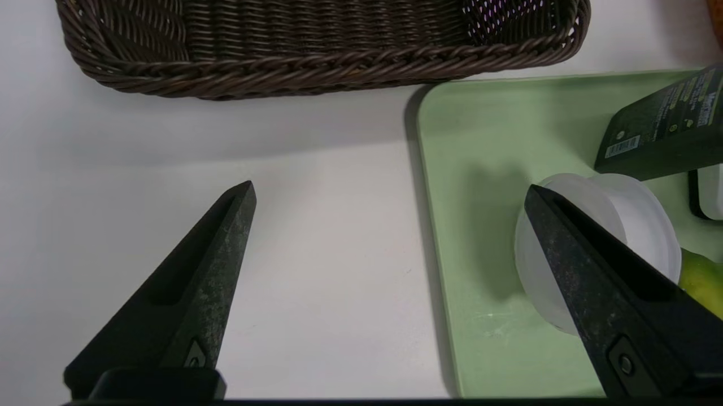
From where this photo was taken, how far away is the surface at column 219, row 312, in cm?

9.1 centimeters

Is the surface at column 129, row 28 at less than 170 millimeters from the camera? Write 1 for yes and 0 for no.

0

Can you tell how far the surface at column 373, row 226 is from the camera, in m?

0.287 meters

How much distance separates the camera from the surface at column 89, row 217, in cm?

26.1 centimeters

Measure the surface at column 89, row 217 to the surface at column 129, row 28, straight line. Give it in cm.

13.7 centimeters

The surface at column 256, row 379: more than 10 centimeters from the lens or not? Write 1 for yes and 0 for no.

1

